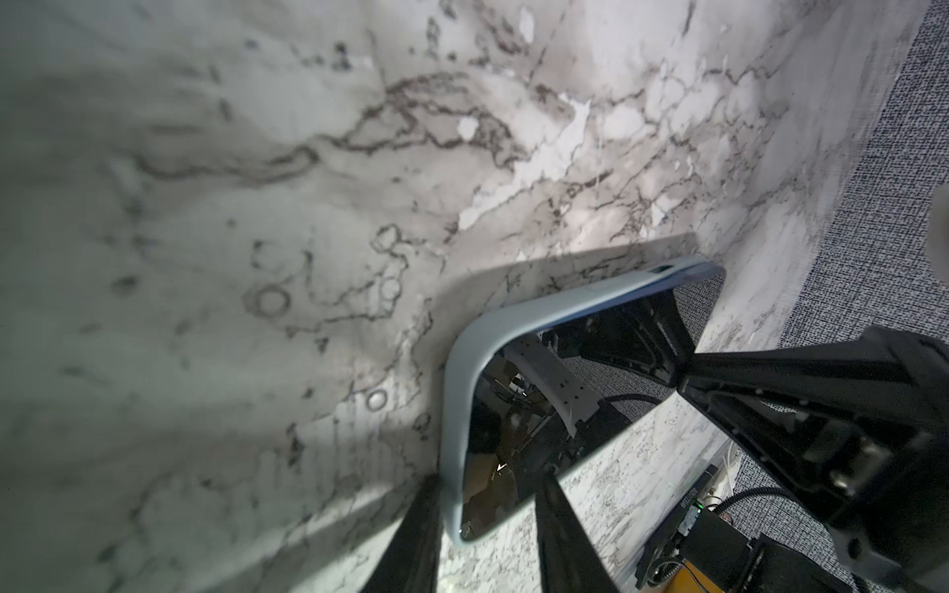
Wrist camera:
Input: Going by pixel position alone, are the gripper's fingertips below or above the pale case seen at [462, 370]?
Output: below
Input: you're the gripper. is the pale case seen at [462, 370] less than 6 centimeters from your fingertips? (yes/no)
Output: yes
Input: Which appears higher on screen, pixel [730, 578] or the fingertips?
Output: the fingertips
